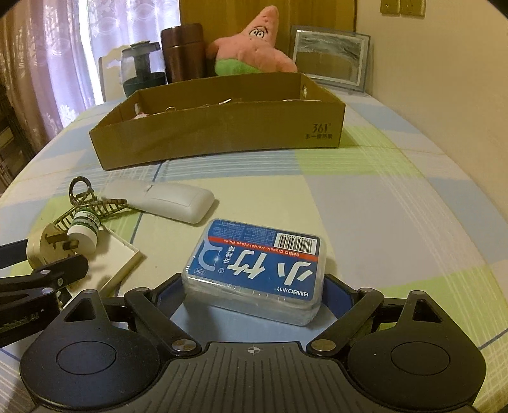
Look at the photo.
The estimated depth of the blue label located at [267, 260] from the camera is 127 millimetres.
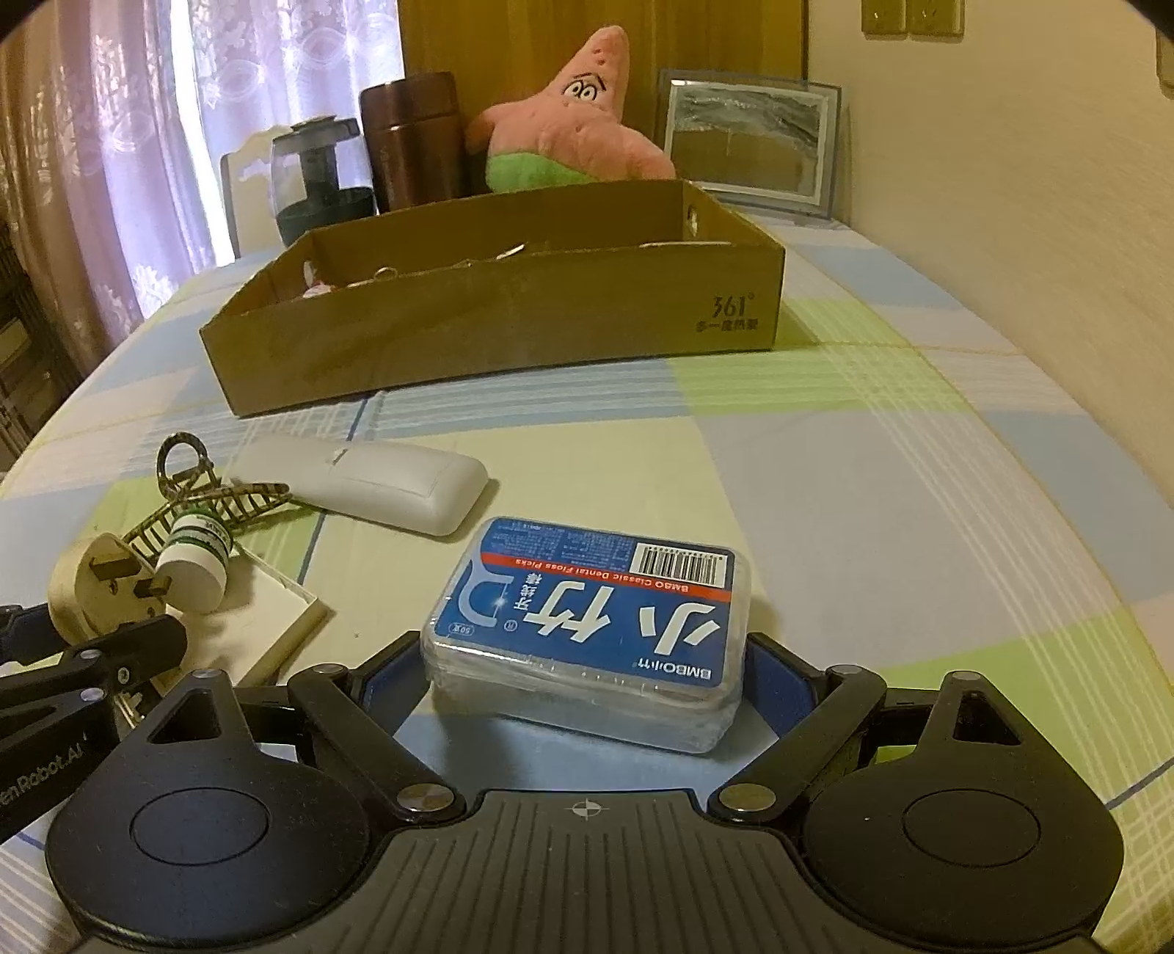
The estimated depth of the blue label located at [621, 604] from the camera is 127 millimetres.
